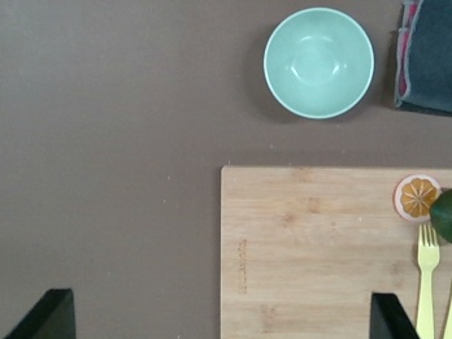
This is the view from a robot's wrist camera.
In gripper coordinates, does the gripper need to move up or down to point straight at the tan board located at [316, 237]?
down

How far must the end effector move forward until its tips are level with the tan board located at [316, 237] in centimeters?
42.2cm

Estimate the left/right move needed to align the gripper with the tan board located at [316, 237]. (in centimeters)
right by 8.1cm

